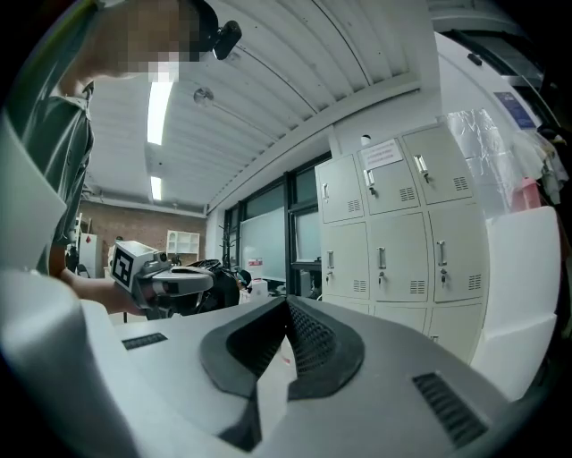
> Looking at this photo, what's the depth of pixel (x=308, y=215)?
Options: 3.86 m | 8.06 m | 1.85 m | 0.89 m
1.85 m
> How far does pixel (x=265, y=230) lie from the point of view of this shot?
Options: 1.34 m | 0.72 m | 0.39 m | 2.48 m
2.48 m
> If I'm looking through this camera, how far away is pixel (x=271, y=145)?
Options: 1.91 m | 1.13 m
1.91 m
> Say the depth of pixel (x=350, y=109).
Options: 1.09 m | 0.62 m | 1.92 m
1.09 m
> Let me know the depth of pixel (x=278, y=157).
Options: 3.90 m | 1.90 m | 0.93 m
1.90 m
